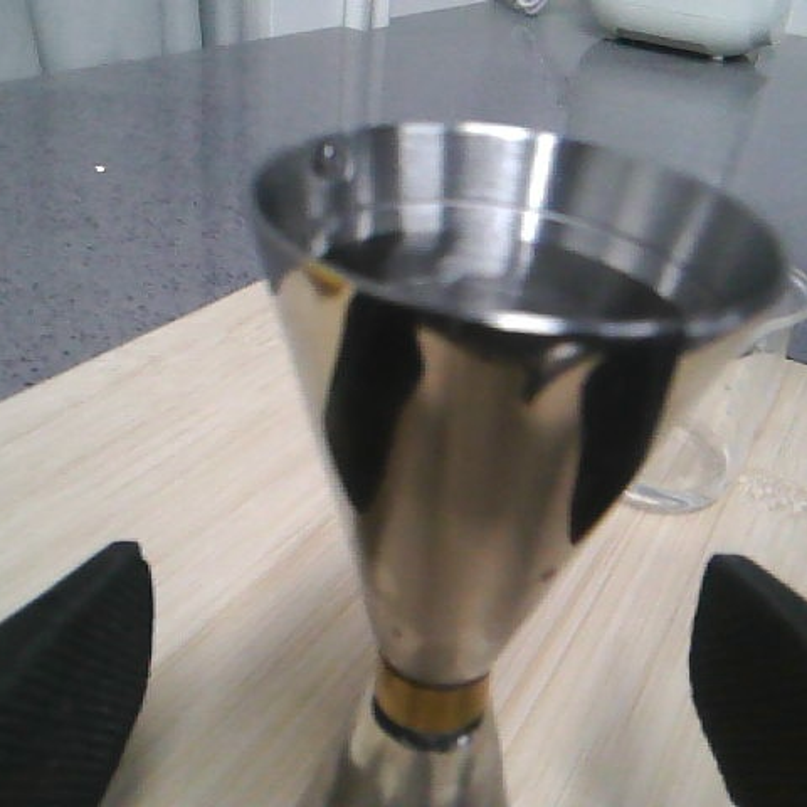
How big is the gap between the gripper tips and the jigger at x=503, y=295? The jigger at x=503, y=295 sits 45 mm from the gripper's fingertips.
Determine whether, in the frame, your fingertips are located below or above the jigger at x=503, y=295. The fingertips appear below the jigger at x=503, y=295 in the frame.
